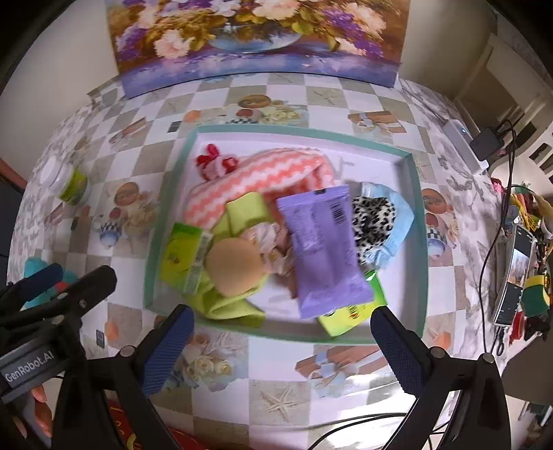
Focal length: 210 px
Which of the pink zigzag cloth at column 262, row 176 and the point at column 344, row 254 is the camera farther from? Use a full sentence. Comparing the pink zigzag cloth at column 262, row 176 with the point at column 344, row 254, the object at greater depth is the pink zigzag cloth at column 262, row 176.
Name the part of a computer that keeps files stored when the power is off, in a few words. The hard drive or SSD.
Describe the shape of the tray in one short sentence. The tray is a rectangle with rounded corners.
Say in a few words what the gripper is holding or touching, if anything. Nothing; the gripper is empty.
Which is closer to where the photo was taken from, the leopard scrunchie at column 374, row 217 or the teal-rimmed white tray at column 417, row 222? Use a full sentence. Of the leopard scrunchie at column 374, row 217 and the teal-rimmed white tray at column 417, row 222, the lower depth value goes to the leopard scrunchie.
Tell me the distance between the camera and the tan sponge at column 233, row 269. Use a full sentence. Along the camera's viewing axis, the tan sponge at column 233, row 269 is 7 inches out.
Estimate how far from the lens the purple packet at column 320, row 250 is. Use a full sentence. By my estimate, the purple packet at column 320, row 250 is 7 inches from the camera.
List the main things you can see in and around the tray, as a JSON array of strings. ["purple packet", "pink zigzag cloth", "round peach sponge", "leopard print scrunchie", "beige scrunchie", "light blue cloth", "yellow-green cloth", "yellow-green packets", "patterned tablecloth", "floral picture"]
